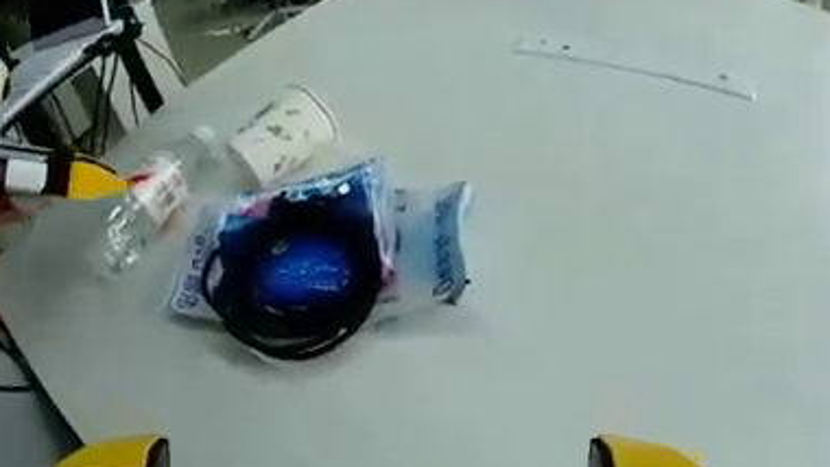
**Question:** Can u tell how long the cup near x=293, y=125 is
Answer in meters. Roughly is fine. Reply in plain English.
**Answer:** Estimated 0.08 m.

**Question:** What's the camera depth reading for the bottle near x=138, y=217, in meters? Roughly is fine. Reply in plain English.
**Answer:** 0.36 m, roughly.

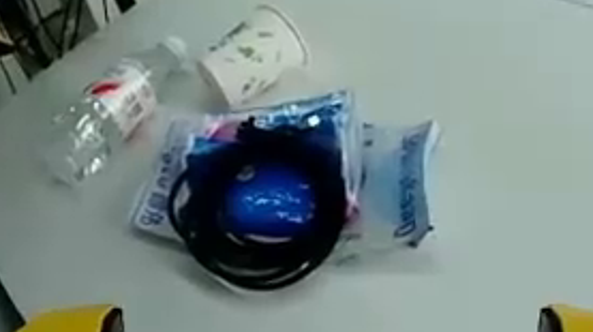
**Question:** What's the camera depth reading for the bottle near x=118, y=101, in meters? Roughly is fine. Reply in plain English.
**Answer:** 0.36 m, roughly.

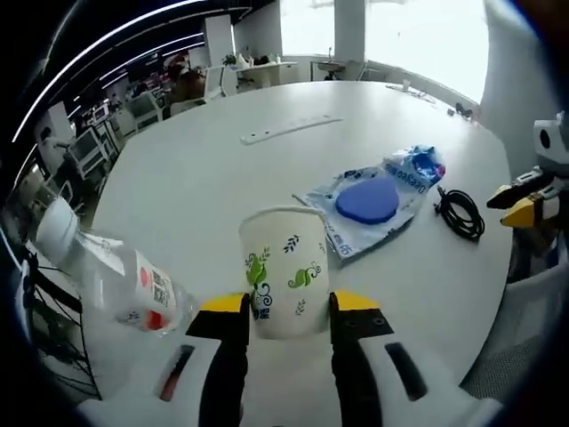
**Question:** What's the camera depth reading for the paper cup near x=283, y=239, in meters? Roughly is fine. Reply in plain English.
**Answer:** 0.10 m, roughly.

